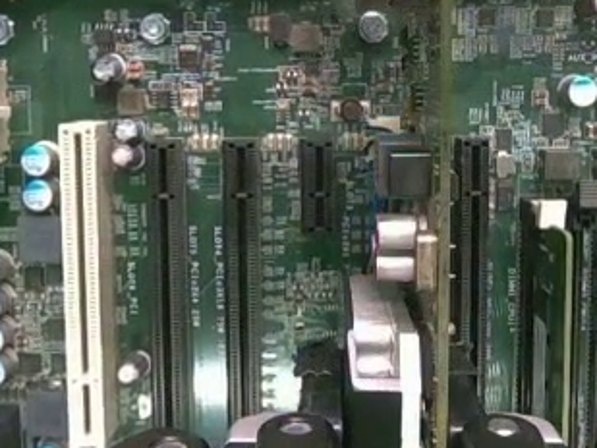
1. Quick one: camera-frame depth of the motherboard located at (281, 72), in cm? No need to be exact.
Close to 20 cm.
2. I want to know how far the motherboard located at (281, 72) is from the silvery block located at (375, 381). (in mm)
Around 105 mm.
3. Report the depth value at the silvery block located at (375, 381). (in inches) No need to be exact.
About 5 in.
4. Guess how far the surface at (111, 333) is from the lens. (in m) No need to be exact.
0.21 m.
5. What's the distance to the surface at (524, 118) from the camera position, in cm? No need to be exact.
It's roughly 20 cm from the lens.
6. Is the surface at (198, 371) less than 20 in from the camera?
yep
